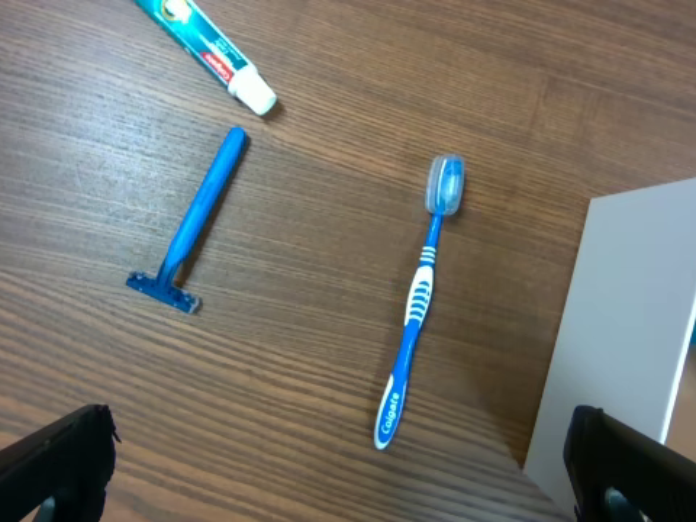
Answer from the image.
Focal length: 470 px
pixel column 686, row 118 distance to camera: 31.7 cm
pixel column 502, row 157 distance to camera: 30.4 cm
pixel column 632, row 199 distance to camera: 26.5 cm
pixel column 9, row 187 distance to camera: 27.6 cm
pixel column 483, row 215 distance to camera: 30.3 cm
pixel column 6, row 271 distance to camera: 27.5 cm
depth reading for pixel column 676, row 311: 21.3 cm
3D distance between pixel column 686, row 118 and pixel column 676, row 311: 17.7 cm
